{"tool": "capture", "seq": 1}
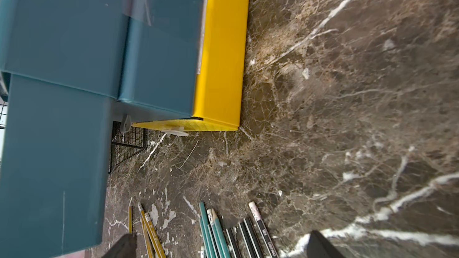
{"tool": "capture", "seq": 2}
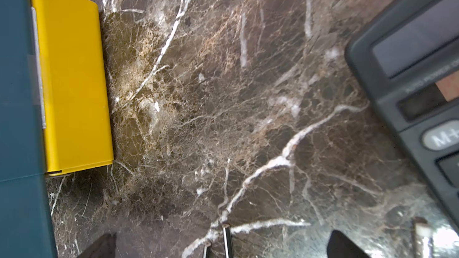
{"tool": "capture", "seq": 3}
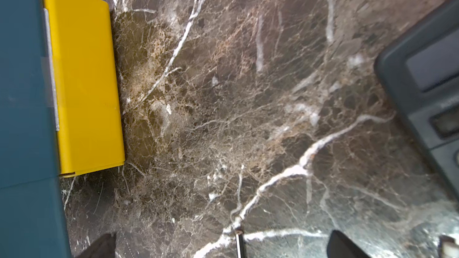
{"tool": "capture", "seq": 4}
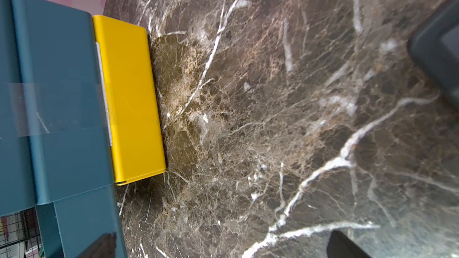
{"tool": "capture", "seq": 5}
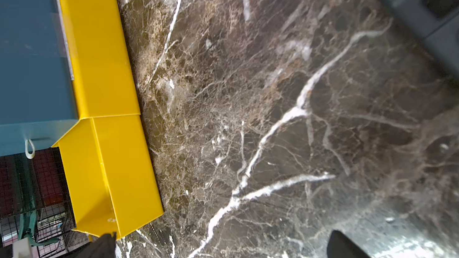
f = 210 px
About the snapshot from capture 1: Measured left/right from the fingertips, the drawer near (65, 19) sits 10.4 cm to the left.
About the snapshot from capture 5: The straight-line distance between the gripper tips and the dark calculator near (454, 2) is 13.4 cm.
